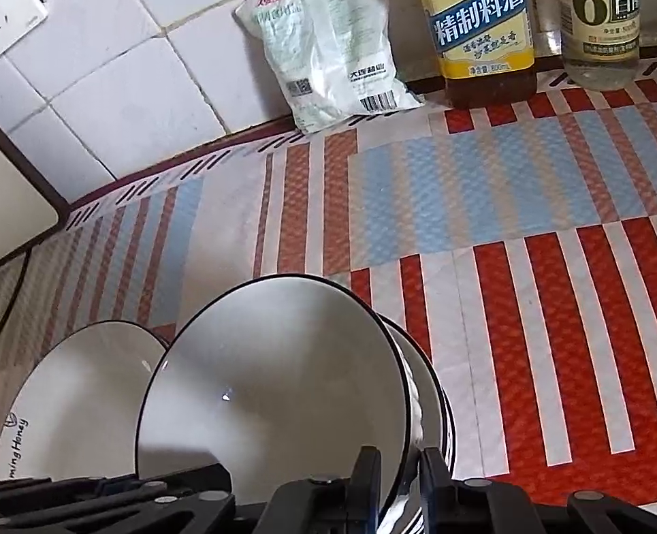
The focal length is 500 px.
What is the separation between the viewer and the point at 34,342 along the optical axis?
0.44 m

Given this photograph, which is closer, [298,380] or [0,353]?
[298,380]

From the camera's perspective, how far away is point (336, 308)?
0.531 feet

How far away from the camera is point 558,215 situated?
0.30 meters

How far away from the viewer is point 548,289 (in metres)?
0.27

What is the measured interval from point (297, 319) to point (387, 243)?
170 millimetres

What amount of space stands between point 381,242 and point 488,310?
88 millimetres

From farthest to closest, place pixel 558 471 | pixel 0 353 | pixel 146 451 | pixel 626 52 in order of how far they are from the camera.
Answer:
pixel 0 353, pixel 626 52, pixel 558 471, pixel 146 451

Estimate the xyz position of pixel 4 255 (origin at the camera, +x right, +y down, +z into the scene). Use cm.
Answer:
(-41.1, -3.2, 54.8)

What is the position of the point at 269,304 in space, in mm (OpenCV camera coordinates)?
(-20, 13, 176)

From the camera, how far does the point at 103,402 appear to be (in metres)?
0.33

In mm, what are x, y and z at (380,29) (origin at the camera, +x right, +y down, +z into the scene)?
(34, -184, 360)

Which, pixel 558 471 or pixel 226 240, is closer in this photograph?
pixel 558 471

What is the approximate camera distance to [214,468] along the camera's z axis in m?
0.17

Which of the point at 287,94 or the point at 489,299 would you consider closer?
the point at 489,299

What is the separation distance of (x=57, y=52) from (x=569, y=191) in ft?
1.47

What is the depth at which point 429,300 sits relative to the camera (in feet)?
0.97

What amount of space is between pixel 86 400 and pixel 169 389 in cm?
19.5

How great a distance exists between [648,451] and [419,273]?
0.560ft

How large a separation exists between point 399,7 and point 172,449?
13.98 inches

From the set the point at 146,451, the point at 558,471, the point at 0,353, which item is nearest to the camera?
the point at 146,451

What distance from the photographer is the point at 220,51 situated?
41.6cm

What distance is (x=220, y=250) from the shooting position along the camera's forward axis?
39.1 cm
